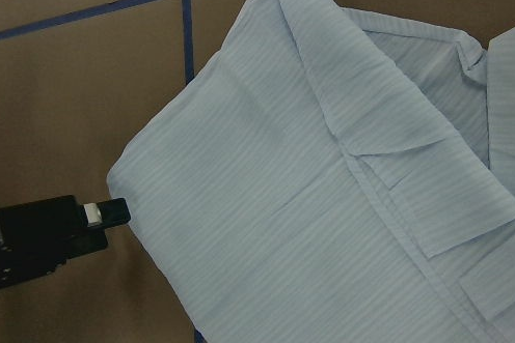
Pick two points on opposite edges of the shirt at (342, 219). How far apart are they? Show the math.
Real span ≈ 29.3 cm
Edges: (181, 301), (502, 139)
Span in the image = √((502 − 181)² + (301 − 139)²) = 360 px
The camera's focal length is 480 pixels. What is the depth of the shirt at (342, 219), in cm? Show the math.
Distance from the camera = focal length × real span / span in the image = 480 × 29.3 / 360 = 39.1 cm
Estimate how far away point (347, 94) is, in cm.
36.9
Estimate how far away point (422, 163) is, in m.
0.341
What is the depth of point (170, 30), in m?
0.450
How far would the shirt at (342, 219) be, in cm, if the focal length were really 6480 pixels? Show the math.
Distance from the camera = focal length × real span / span in the image = 6480 × 29.3 / 360 = 527.4 cm
